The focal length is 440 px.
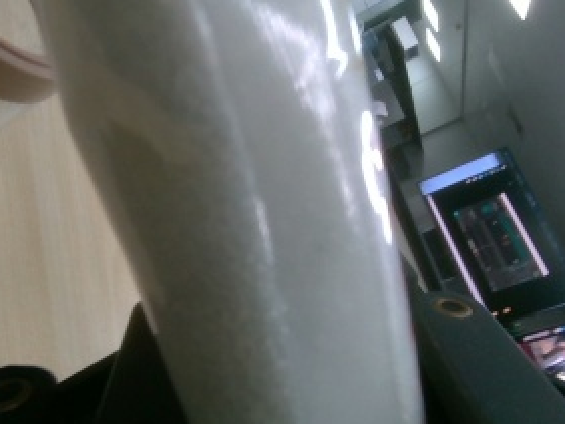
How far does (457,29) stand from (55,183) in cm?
411.9

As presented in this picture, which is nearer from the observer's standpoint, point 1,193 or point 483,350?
point 483,350

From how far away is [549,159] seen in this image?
363.8cm

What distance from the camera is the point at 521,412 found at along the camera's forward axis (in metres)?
0.058

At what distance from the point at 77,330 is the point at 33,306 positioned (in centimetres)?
2.8

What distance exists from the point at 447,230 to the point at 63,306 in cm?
366.9

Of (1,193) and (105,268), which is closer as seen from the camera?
(1,193)

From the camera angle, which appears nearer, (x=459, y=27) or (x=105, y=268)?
(x=105, y=268)

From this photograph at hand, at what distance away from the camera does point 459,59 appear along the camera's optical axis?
3766 mm

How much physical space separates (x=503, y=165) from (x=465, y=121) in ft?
1.568

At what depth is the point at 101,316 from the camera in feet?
0.774

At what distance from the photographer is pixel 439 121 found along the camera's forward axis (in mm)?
3825

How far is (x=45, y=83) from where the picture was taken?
132 millimetres

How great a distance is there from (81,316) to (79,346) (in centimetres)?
1.6

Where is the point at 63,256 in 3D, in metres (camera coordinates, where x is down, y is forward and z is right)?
(0.024, 0.227, -0.119)

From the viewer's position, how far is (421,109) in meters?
3.830

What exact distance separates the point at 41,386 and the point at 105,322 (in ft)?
0.626

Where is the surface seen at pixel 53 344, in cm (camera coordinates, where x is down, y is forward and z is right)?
(6.4, 20.0, -11.0)

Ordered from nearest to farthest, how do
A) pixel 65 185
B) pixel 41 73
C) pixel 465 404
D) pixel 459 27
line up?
pixel 465 404 → pixel 41 73 → pixel 65 185 → pixel 459 27

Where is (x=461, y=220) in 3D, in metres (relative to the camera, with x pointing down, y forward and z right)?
(0.064, 3.627, 1.413)

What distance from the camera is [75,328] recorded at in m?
0.216

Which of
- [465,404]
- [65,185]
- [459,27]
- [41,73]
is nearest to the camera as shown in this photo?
[465,404]

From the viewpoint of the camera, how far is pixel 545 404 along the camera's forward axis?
6.0 centimetres
